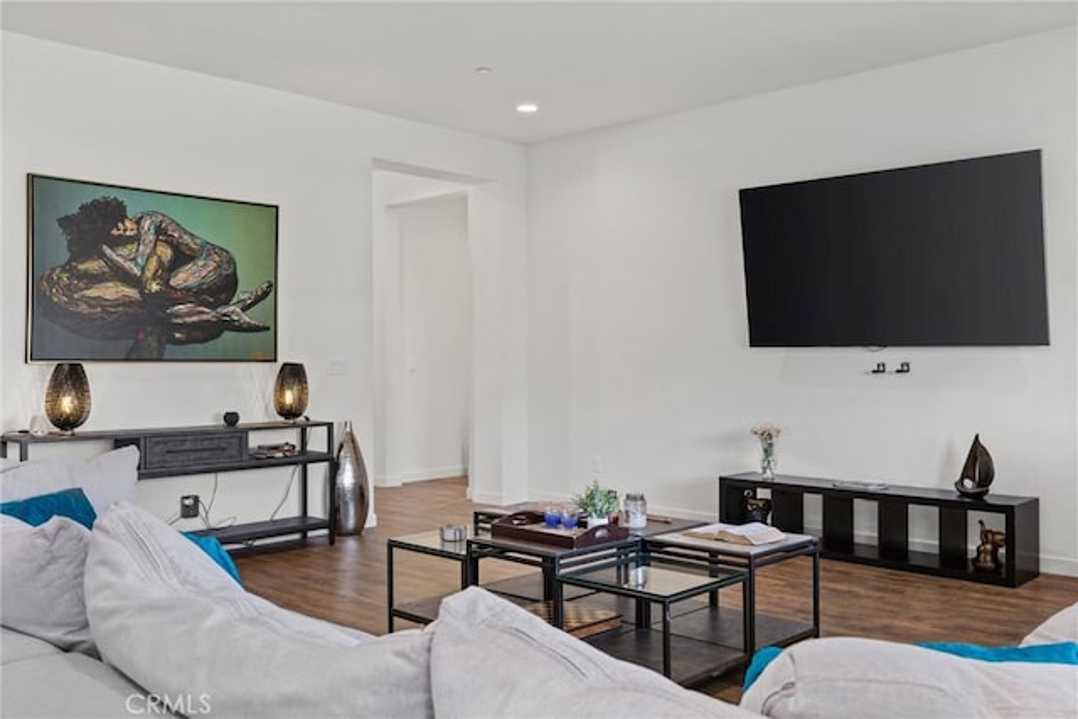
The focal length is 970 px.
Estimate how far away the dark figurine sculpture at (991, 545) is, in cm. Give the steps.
Opposite edges: (984, 521), (977, 571)
Physical size ≈ 25.2 cm
Size in pixels = √((984 − 977)² + (571 − 521)²) = 50 px
Distance = focal length × physical size ÷ size in pixels = 970 × 25.2 ÷ 50 = 488.9 cm
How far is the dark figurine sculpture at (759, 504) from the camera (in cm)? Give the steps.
Opposite edges: (757, 488), (757, 522)
Physical size ≈ 19.7 cm
Size in pixels = 522 − 488 = 34 px
Distance = focal length × physical size ÷ size in pixels = 970 × 19.7 ÷ 34 = 562.0 cm
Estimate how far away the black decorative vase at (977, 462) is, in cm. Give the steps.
Opposite edges: (979, 435), (957, 491)
Physical size ≈ 30.4 cm
Size in pixels = √((979 − 957)² + (491 − 435)²) = 60 px
Distance = focal length × physical size ÷ size in pixels = 970 × 30.4 ÷ 60 = 491.5 cm
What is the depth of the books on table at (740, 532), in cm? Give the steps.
Opposite edges: (683, 534), (786, 534)
Physical size ≈ 38.4 cm
Size in pixels = 786 − 683 = 103 px
Distance = focal length × physical size ÷ size in pixels = 970 × 38.4 ÷ 103 = 361.6 cm
